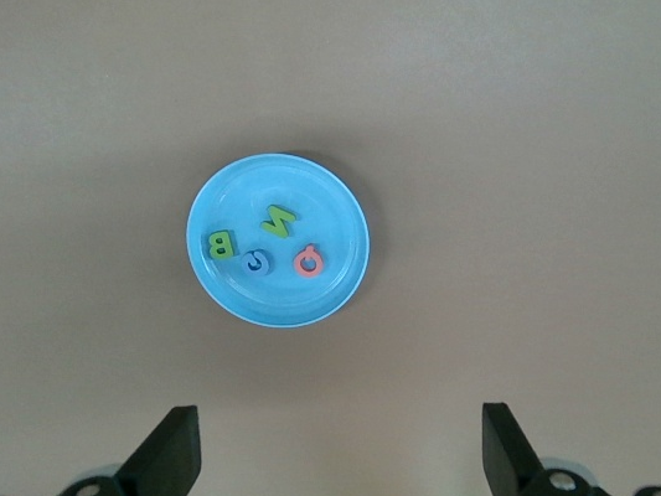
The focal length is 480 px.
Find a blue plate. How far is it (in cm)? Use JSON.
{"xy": [277, 228], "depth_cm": 53.2}
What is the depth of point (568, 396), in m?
0.597
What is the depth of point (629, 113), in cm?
49.8
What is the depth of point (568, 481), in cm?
10.1
